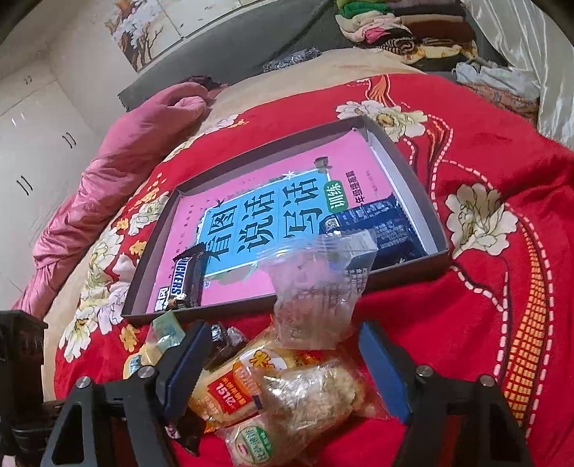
Distance of point 467,293 from the lens? In inches, please.
Answer:
5 inches
Range to point 247,291? In inches, please.
Answer:
8 inches
Please tell me the depth of point 458,223 as seen from the camera. In inches, please.
Answer:
6 inches
For point 414,119 and point 122,111, whose distance to the camera is larger?
Answer:
point 122,111
what is distance of point 413,75 to the camera
In inches, please.
Answer:
17 inches
